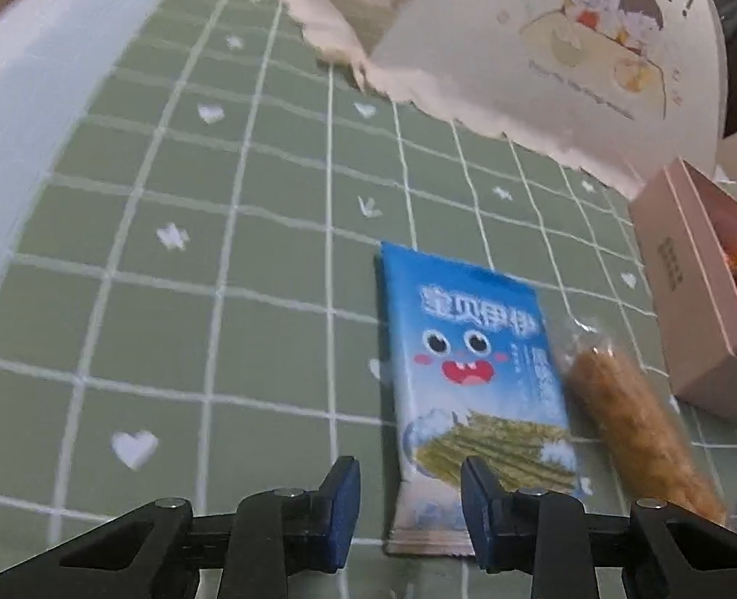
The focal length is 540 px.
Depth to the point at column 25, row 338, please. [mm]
Roughly 171 mm.
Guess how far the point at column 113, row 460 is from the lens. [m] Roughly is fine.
About 0.16 m.
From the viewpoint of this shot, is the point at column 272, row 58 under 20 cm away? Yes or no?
No
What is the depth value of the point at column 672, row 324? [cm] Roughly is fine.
Roughly 32 cm.
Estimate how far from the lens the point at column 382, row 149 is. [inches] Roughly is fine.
Its depth is about 13 in.
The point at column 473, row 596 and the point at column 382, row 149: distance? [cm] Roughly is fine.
I get 25 cm.
